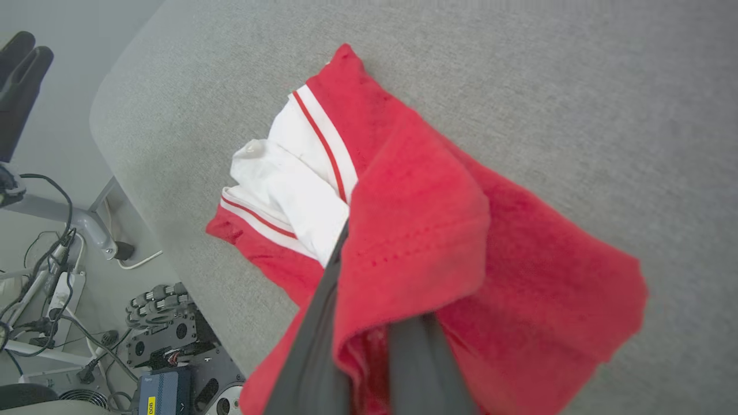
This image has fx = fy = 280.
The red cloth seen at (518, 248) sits 5.6 inches from the camera.
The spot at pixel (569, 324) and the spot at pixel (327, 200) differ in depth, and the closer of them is the spot at pixel (569, 324).
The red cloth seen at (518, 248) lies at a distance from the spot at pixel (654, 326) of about 3.0 inches.
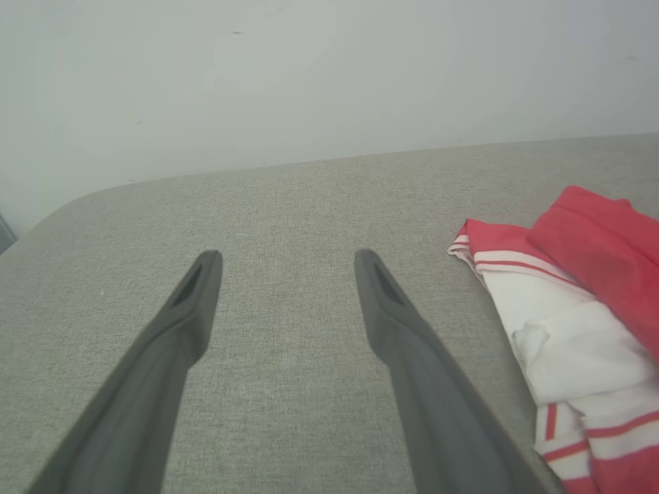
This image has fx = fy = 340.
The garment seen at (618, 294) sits 7.7 inches from the camera.
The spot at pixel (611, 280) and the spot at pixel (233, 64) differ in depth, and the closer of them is the spot at pixel (611, 280).
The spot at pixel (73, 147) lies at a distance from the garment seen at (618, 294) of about 31.9 inches.
